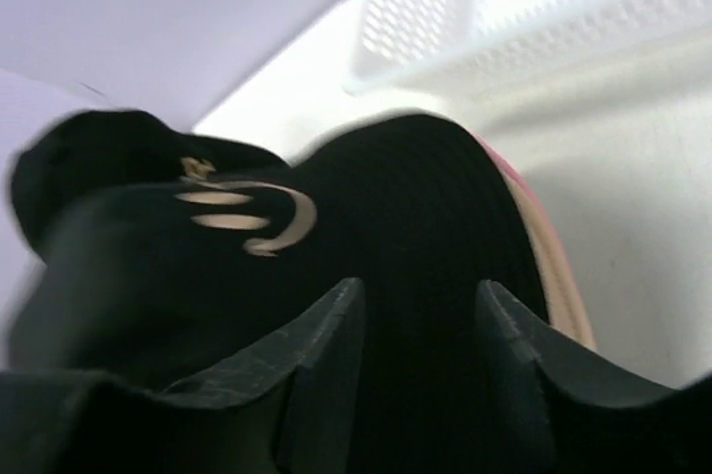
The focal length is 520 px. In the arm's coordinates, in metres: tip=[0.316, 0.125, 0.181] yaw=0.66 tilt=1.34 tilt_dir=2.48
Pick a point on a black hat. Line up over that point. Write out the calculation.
Black hat: at (411, 206)
Going straight down, the gripper lands at: (673, 343)
Offset right in the image ~ -0.043 m
Offset up in the image ~ 0.047 m
Image right, in the arm's axes = (cos(yaw), sin(yaw)) = (cos(0.66), sin(0.66)) = (0.790, 0.613)
Image up, in the arm's axes = (-sin(yaw), cos(yaw)) = (-0.613, 0.790)
Move = offset right * image right + offset up * image up = -0.043 * (0.790, 0.613) + 0.047 * (-0.613, 0.790) = (-0.063, 0.011) m
Goal = tip + move = (0.316, 0.125) + (-0.063, 0.011) = (0.253, 0.136) m
Length of the move = sqrt((-0.063)**2 + 0.011**2) = 0.064 m
Lined up before moving (within 0.02 m)? 0.064 >= 0.02, so no
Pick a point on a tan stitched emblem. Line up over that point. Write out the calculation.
Tan stitched emblem: at (247, 221)
Going straight down, the gripper lands at: (673, 343)
Offset right in the image ~ -0.067 m
Offset up in the image ~ 0.032 m
Image right, in the arm's axes = (cos(yaw), sin(yaw)) = (cos(0.66), sin(0.66)) = (0.790, 0.613)
Image up, in the arm's axes = (-sin(yaw), cos(yaw)) = (-0.613, 0.790)
Move = offset right * image right + offset up * image up = -0.067 * (0.790, 0.613) + 0.032 * (-0.613, 0.790) = (-0.073, -0.016) m
Goal = tip + move = (0.316, 0.125) + (-0.073, -0.016) = (0.243, 0.109) m
Length of the move = sqrt((-0.073)**2 + (-0.016)**2) = 0.075 m
Lined up before moving (within 0.02 m)? 0.075 >= 0.02, so no
